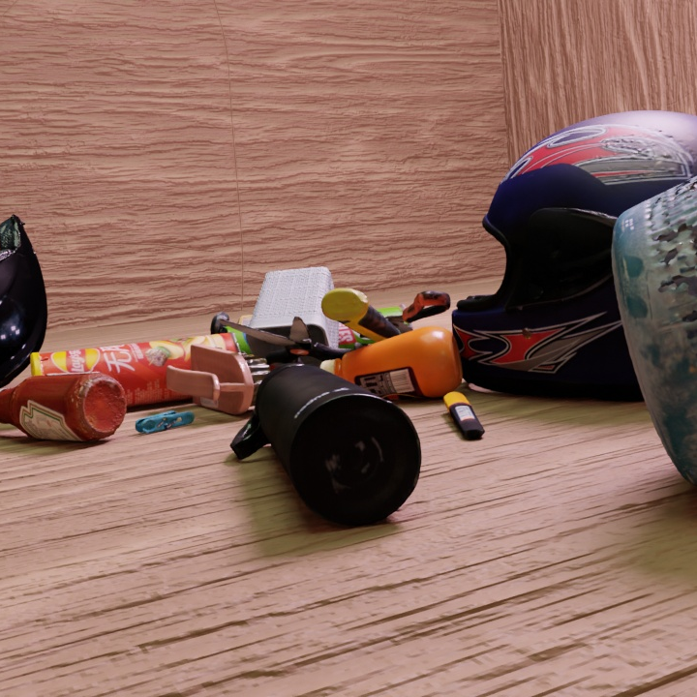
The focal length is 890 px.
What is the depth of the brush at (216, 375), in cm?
86.5
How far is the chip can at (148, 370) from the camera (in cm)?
94.7
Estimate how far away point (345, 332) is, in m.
1.08
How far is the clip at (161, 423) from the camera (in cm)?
79.8
